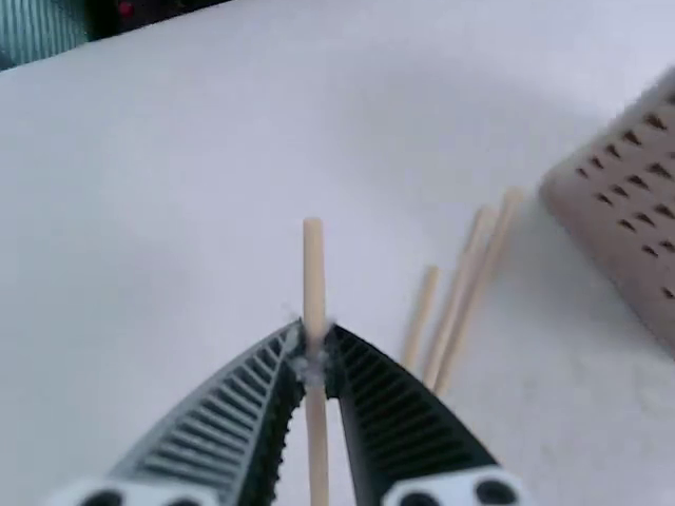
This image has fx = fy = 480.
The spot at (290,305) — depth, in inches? 11.2 in or so.
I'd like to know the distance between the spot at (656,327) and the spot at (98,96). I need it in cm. Straight line: 34.7 cm.
